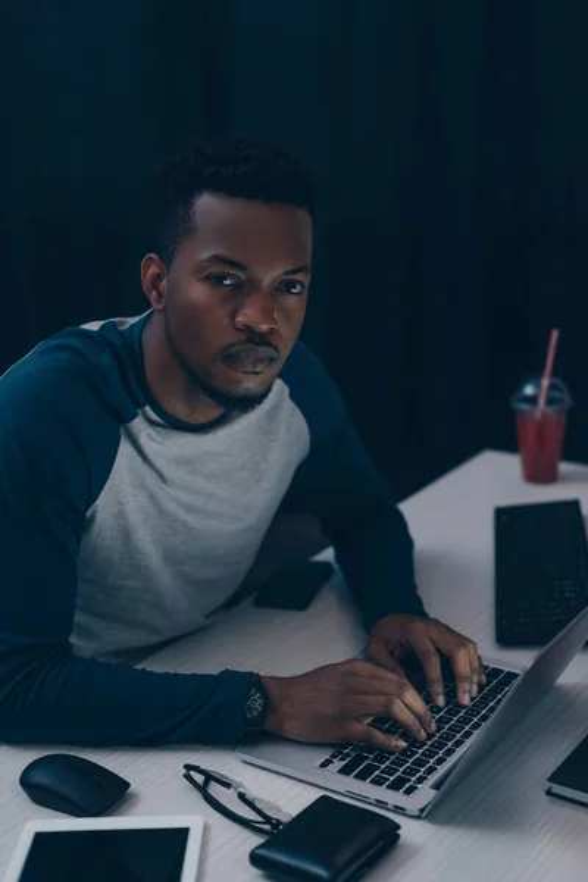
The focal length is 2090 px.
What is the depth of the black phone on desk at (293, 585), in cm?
233.4
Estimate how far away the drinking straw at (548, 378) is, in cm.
273.0
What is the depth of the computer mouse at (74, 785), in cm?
191.4
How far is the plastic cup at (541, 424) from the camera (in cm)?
270.6
